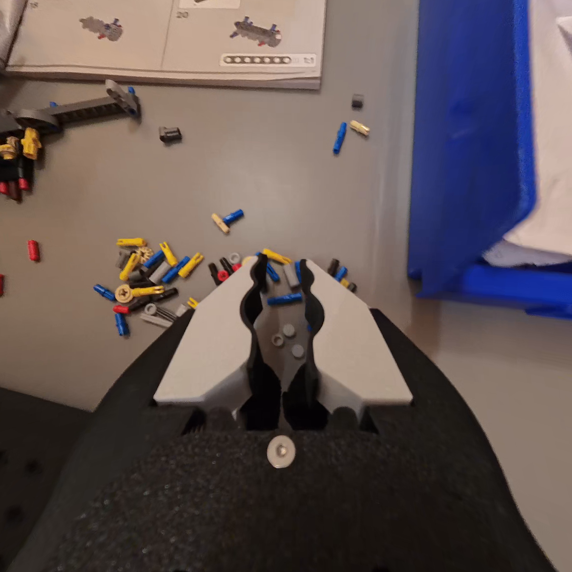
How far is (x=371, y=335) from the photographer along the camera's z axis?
0.08 m

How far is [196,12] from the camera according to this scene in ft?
0.68

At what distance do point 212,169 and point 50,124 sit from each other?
0.436 feet

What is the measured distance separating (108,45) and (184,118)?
0.10 meters

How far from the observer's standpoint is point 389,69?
0.641 ft

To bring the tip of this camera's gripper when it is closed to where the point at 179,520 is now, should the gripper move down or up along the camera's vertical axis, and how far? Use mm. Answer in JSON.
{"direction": "down", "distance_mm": 55}

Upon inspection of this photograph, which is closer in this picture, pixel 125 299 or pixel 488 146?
pixel 488 146

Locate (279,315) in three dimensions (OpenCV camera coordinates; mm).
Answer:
(-5, 21, 166)

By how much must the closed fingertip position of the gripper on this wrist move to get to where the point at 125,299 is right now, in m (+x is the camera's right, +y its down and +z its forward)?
(-0.111, 0.025, 0.015)

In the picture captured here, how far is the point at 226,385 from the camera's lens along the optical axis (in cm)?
6.7

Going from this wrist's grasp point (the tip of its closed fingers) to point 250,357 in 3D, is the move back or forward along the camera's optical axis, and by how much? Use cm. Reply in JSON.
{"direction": "back", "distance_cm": 7.7}

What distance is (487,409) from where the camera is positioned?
152mm

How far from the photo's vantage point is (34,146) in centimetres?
18.5

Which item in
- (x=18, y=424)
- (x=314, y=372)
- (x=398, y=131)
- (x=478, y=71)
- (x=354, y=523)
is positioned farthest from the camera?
(x=398, y=131)

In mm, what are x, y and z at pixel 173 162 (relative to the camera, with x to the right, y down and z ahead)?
(-88, -97, 189)

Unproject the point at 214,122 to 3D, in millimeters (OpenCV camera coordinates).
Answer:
(-58, -131, 193)

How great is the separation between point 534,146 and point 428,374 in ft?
0.24

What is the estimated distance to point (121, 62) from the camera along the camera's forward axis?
0.20 m

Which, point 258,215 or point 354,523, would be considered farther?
point 258,215

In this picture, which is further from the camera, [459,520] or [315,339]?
[315,339]

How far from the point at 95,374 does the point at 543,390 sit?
29.3 cm

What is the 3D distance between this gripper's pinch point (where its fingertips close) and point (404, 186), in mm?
110

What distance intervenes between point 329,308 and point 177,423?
0.204 ft

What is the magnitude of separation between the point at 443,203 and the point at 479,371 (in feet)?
0.37

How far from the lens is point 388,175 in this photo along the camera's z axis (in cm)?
18.1

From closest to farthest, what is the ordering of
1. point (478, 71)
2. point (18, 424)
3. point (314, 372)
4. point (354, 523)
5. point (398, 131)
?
point (354, 523) → point (314, 372) → point (478, 71) → point (18, 424) → point (398, 131)

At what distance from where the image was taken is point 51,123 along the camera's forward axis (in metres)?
0.19
